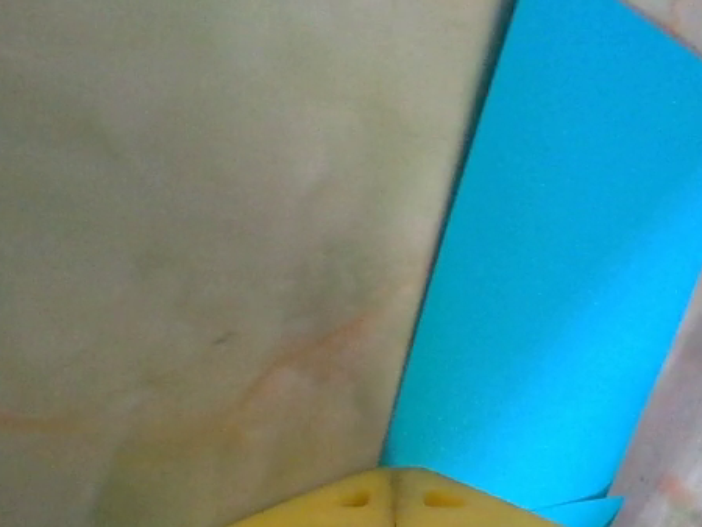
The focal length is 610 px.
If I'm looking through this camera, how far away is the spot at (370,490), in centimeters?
Close to 8.2 cm.
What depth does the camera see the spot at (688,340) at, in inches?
Approximately 7.3 in.
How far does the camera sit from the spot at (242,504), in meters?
Approximately 0.075 m.
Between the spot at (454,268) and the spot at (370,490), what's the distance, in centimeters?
I'd say 3.3 cm.
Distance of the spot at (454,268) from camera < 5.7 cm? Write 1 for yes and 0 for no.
0
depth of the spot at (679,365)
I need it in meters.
That's 0.187 m.
